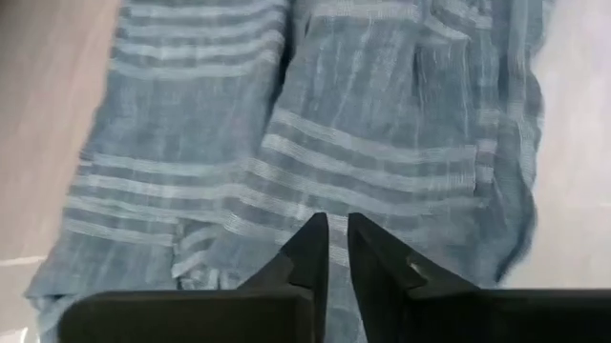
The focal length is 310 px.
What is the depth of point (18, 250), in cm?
25.4
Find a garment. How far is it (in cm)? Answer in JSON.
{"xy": [293, 109], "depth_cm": 20.0}
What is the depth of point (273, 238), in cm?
19.0
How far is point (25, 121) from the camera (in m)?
0.278
